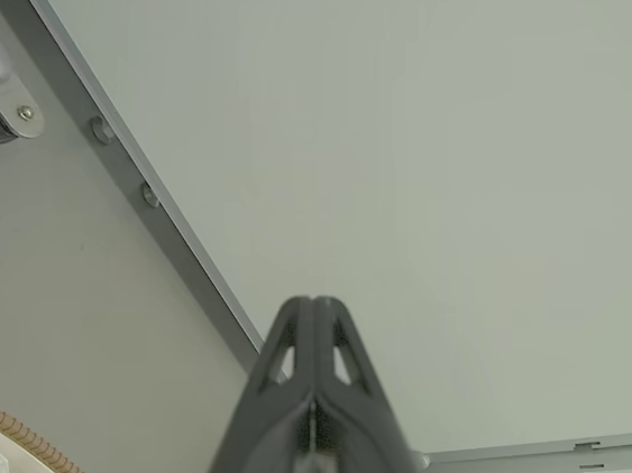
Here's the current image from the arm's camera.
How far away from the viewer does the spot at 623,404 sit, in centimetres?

75.5cm

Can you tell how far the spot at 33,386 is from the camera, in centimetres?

53.9cm

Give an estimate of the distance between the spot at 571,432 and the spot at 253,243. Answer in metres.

0.550m

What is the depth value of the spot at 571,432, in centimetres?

80.3cm

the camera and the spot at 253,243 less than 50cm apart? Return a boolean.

False

